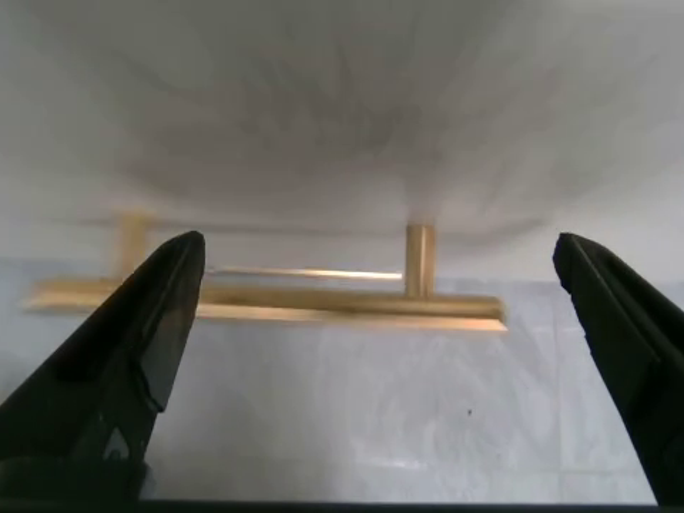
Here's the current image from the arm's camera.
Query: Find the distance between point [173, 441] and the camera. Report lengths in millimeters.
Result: 576
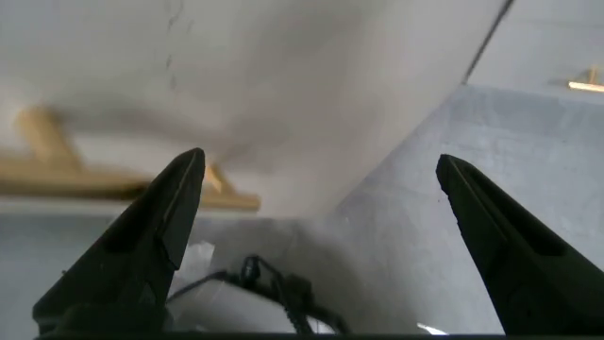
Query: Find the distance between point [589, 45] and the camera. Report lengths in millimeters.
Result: 429
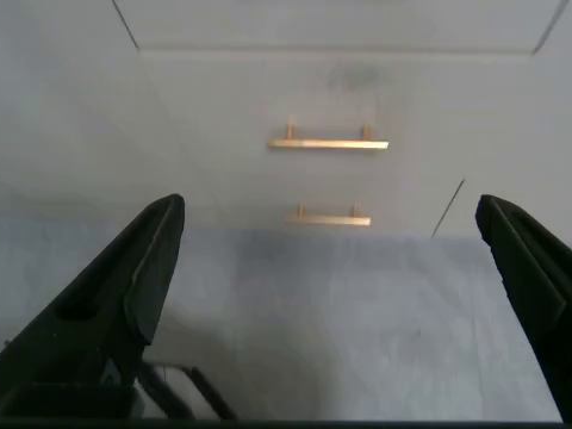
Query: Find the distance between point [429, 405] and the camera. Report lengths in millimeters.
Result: 748
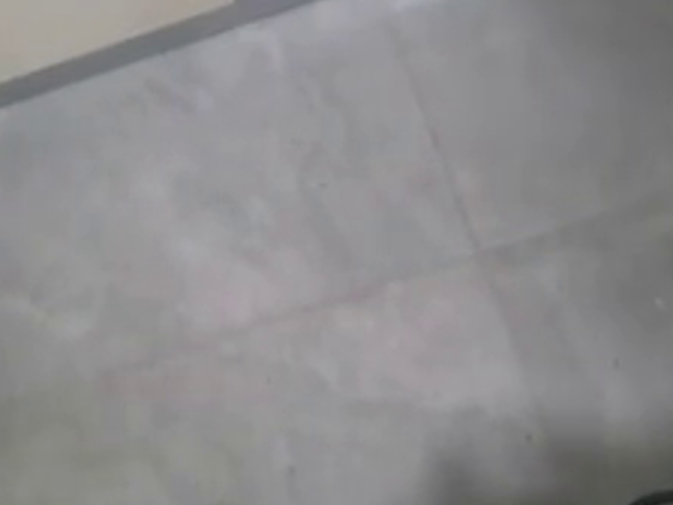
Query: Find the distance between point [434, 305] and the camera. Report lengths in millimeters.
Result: 814
